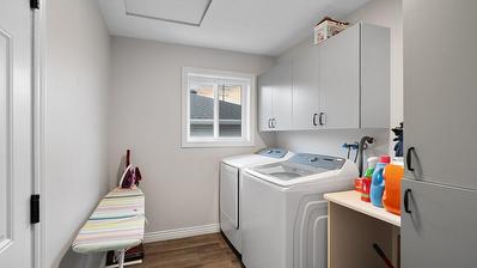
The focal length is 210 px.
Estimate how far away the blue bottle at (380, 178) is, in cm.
127.1
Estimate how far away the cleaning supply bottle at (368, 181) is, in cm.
136.9
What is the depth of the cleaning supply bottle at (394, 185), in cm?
115.7
